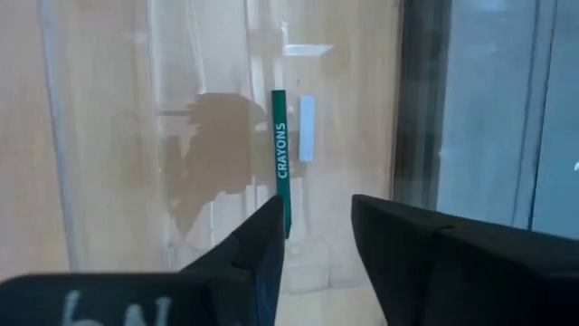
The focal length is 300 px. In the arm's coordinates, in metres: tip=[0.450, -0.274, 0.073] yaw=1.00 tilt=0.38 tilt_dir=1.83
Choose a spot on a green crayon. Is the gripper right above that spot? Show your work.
Green crayon: pixel (281, 162)
Where the gripper would land: (275, 181)
Error right in the image ≈ 0.004 m
Error up in the image ≈ 0.012 m
Image right, in the arm's axes = (cos(yaw), sin(yaw)) = (cos(1.00), sin(1.00)) = (0.540, 0.841)
Image up, in the arm's axes = (-sin(yaw), cos(yaw)) = (-0.841, 0.540)
Move = error right · image right + error up · image up = 0.004 · (0.540, 0.841) + 0.012 · (-0.841, 0.540) = (-0.008, 0.010) m
Target = tip + move = (0.450, -0.274) + (-0.008, 0.010) = (0.442, -0.264) m
Length of the move = √((-0.008)² + 0.010²) = 0.013 m
Lined up (within 0.02 m)? 0.013 < 0.02, so yes
